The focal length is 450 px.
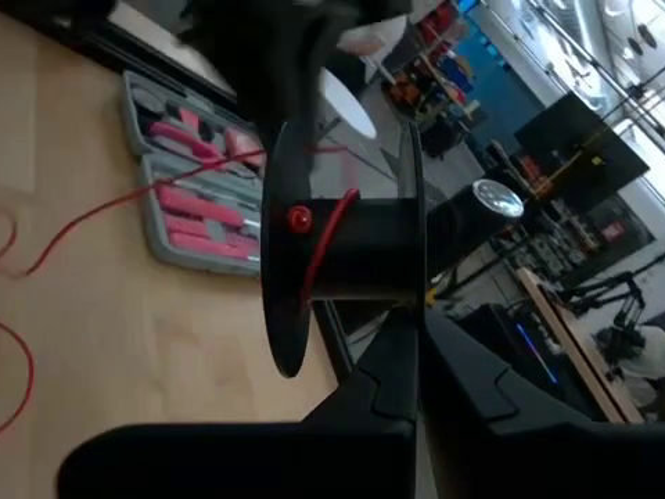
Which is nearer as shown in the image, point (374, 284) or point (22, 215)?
point (374, 284)

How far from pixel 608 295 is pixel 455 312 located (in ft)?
3.140

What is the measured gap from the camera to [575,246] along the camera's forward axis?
427.0 cm

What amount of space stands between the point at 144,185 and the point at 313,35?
0.287 metres

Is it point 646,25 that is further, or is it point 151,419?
point 646,25

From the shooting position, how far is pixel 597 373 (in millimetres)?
2003

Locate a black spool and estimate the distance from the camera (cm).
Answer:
(341,250), 11.8 cm

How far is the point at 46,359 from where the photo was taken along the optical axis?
1.004ft

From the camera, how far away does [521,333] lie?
2.131 metres

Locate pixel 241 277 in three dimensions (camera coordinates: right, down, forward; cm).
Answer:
(-9.6, 3.1, 49.8)

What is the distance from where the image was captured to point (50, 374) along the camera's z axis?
0.302 m

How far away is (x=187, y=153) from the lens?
20.81 inches

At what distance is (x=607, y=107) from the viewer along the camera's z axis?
13.926 feet

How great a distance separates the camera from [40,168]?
0.393m

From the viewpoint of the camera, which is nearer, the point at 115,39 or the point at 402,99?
the point at 115,39

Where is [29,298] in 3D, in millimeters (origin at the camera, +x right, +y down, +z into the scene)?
(-204, 33, 322)

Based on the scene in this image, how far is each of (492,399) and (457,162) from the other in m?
5.079

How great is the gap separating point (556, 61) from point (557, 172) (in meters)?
2.811
